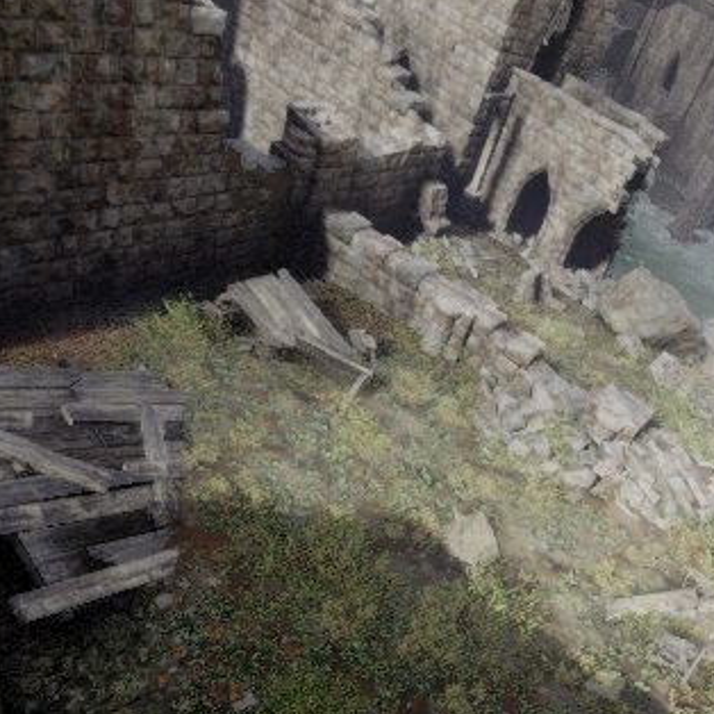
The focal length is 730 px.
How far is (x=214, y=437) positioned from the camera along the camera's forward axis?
43.6 feet

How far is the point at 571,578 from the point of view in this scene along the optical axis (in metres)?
11.9

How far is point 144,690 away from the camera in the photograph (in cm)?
914

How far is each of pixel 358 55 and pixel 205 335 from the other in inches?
479

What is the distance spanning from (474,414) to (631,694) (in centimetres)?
690

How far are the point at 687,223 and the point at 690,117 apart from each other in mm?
12250

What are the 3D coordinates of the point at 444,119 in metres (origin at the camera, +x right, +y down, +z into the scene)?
(3.42, -8.58, 27.39)

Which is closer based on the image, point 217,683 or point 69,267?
point 217,683

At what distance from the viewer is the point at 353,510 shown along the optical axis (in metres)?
12.4

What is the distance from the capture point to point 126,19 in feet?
45.1

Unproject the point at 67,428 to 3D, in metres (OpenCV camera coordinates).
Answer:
(-4.19, 1.14, 11.77)

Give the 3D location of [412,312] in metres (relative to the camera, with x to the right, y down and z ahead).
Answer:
(1.52, -1.06, 18.48)

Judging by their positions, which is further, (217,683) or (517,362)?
(517,362)

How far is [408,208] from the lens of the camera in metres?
23.5

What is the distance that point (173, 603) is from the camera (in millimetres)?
10279

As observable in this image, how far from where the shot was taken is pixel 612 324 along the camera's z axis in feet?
69.6

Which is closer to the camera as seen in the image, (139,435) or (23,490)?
(23,490)

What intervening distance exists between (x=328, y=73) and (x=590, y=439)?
49.7 ft

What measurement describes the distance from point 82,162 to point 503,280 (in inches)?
497

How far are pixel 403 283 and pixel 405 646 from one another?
1014 centimetres

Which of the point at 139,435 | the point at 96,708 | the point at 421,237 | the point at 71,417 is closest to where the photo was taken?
the point at 96,708

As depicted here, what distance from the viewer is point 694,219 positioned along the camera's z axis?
48358mm

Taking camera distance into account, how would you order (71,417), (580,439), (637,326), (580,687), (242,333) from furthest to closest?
(637,326) → (242,333) → (580,439) → (71,417) → (580,687)
